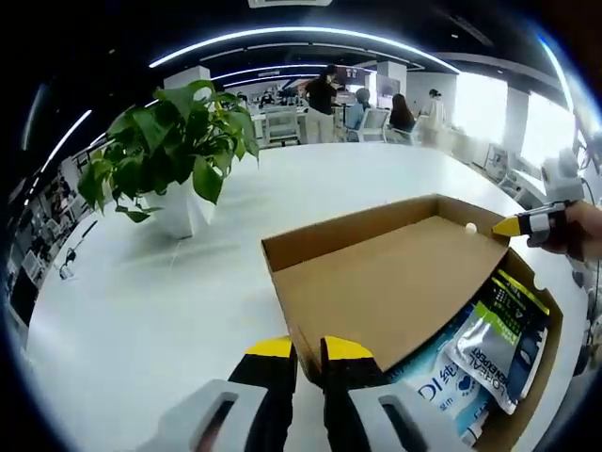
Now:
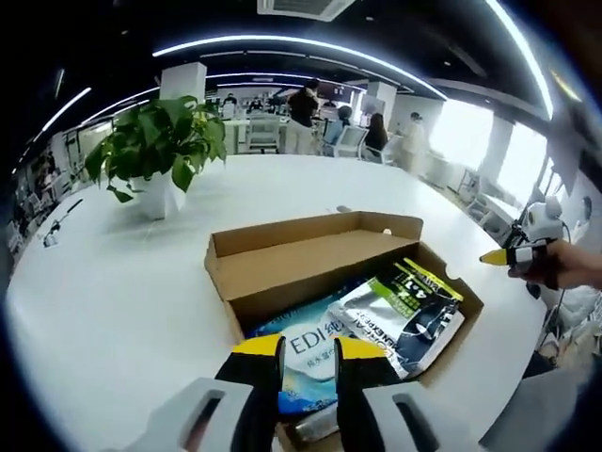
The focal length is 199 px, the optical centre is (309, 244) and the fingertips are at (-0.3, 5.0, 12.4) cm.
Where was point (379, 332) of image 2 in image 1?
[493, 368]
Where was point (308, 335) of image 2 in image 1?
[425, 388]
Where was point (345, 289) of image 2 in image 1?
[456, 322]
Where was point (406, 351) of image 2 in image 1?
[514, 383]
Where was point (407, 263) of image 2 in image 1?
[502, 275]
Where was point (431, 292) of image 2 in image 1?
[525, 308]
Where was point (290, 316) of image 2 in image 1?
[402, 371]
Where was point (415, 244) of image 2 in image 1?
[507, 251]
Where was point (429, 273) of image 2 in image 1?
[520, 285]
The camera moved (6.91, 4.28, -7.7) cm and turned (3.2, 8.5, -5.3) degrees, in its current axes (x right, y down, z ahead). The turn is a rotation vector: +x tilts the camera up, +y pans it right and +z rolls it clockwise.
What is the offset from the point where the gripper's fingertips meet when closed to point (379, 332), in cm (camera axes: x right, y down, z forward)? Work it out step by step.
Match in image 1: (493, 368)
Lens distortion: too large to triangulate
Estimated depth ~ 18.4 cm
Right of the camera ~ 7.3 cm
Down from the camera ~ 9.1 cm
From the fingertips = (right, down, depth) - fingertips = (7.3, 9.1, 18.4) - (-0.3, 5.0, 12.4) = (7.6, 4.1, 6.0) cm
Between the fingers? no
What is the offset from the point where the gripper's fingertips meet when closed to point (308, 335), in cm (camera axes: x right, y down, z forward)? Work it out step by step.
Match in image 1: (425, 388)
Lens distortion: too large to triangulate
Estimated depth ~ 19.4 cm
Right of the camera ~ -0.1 cm
Down from the camera ~ 9.6 cm
From the fingertips = (right, down, depth) - fingertips = (-0.1, 9.6, 19.4) - (-0.3, 5.0, 12.4) = (0.2, 4.6, 7.0) cm
Between the fingers? no
